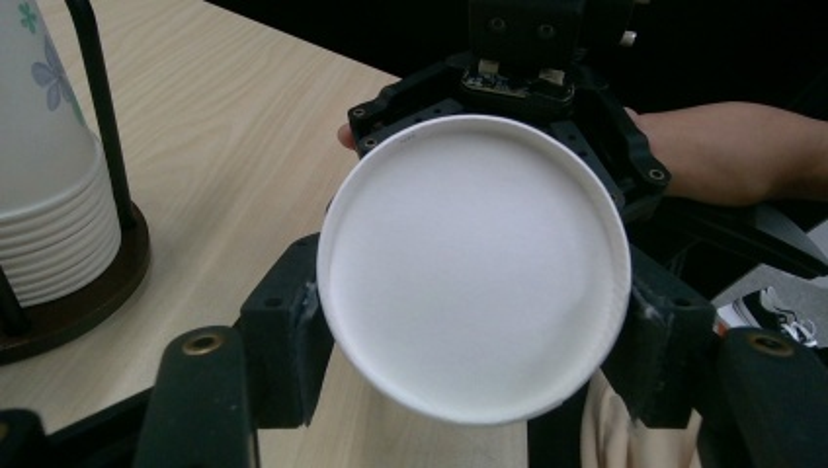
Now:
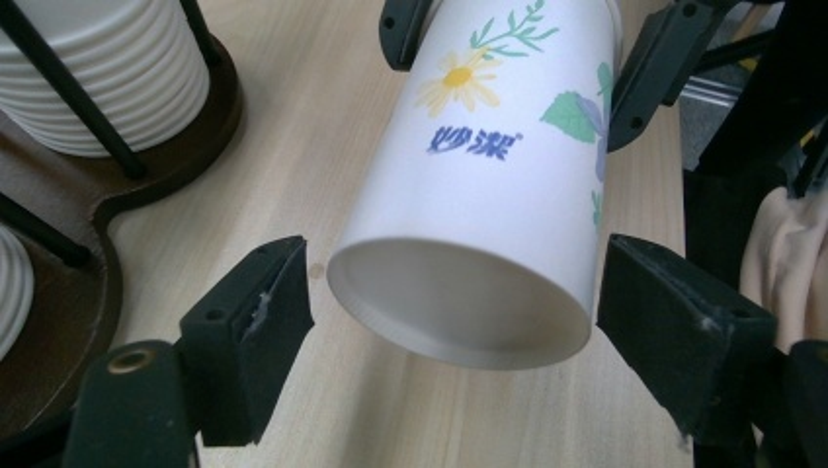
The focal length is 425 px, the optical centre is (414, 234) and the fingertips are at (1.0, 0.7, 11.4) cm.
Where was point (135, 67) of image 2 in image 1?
[53, 237]
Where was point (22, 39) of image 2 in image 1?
out of view
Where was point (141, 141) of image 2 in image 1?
[35, 297]
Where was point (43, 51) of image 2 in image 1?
out of view
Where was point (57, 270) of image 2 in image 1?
out of view
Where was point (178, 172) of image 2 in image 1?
[65, 328]
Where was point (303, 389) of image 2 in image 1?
out of view
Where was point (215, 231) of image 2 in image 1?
[93, 389]
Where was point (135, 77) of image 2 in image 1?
[50, 244]
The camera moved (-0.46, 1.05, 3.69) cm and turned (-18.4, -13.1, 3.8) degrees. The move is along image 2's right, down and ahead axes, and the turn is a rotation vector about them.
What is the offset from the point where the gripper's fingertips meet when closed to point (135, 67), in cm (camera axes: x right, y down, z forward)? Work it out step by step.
Same point in image 1: (53, 237)
Lens distortion: small
Without the rotation = (53, 237) rotated by (18.4, 13.1, -3.8) degrees = (182, 125)
Shift in y = 125 − 67 = 58 px
Pixels from centre = 125 − 234 = -109 px
Depth = (focal length × move down − pixels from centre × move ahead) / shift = (425 × 1.05 − (-109) × 3.69) / 58 = (446.25 − (-402.21)) / 58 = 848.46 / 58 = 14.6 cm
Right of the camera = (x − centre x) × depth / focal length = (135 − 414) × 14.6 / 425 = -9.6 cm
Down from the camera = (y − centre y) × depth / focal length = (67 − 234) × 14.6 / 425 = -5.7 cm
From the fingertips = (right, down, depth) − fingertips = (-9.6, -5.7, 14.6) − (1.0, 0.7, 11.4) = (-10.6, -6.4, 3.2) cm
Between the fingers? no
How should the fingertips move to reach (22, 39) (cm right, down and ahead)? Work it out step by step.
Same point in image 1: out of view, so can't triangulate
Depth by eye ≈ 10.8 cm
Right of the camera = (x − centre x) × depth / focal length = (22 − 414) × 10.8 / 425 = -10.0 cm
Down from the camera = (y − centre y) × depth / focal length = (39 − 234) × 10.8 / 425 = -5.0 cm
From the fingertips = (right, down, depth) − fingertips = (-10.0, -5.0, 10.8) − (1.0, 0.7, 11.4) = (-11.0, -5.7, -0.6) cm
Between the fingers? no
